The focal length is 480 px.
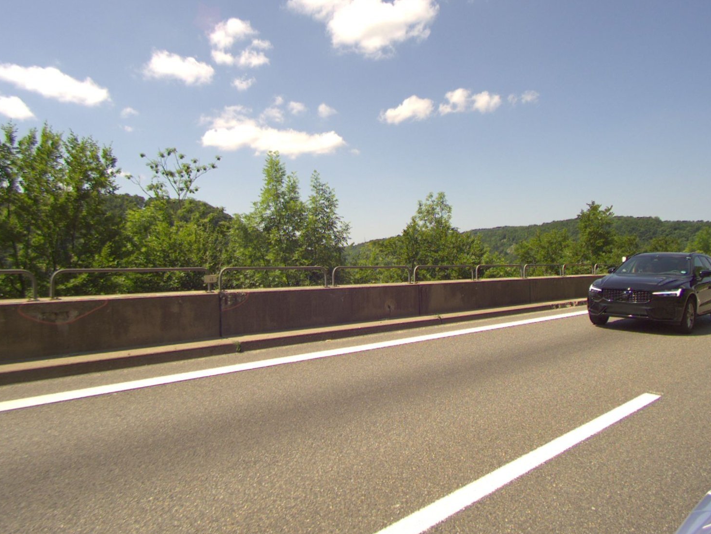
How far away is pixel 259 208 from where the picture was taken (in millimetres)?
16174

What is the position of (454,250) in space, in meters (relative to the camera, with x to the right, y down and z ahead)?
(4.34, -0.69, 21.37)

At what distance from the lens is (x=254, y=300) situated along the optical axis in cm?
830

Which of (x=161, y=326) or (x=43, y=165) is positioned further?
(x=43, y=165)

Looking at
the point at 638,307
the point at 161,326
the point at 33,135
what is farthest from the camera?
the point at 33,135

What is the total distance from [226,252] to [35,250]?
21.9 ft

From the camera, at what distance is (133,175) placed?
2040cm

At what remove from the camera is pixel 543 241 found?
111 ft

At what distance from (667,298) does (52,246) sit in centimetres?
1432

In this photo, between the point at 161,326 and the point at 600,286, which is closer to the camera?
the point at 161,326

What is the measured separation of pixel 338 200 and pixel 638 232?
3526 centimetres

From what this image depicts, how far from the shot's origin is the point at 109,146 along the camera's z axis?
12858 millimetres

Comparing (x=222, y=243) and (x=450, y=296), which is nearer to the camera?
(x=450, y=296)

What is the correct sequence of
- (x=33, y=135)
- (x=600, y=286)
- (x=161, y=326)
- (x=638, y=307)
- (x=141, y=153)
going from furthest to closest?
(x=141, y=153), (x=33, y=135), (x=600, y=286), (x=638, y=307), (x=161, y=326)

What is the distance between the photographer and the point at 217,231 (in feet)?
63.4

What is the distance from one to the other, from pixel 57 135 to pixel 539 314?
12590mm

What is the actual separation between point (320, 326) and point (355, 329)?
0.66 m

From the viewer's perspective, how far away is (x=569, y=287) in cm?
1609

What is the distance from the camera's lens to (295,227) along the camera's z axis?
16816 millimetres

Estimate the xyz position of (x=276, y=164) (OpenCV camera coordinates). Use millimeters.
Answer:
(-2679, -3369, 16197)

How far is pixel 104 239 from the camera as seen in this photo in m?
11.9

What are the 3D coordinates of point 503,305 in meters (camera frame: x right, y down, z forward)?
(3.99, 1.00, 13.19)

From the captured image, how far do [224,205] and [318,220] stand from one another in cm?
663
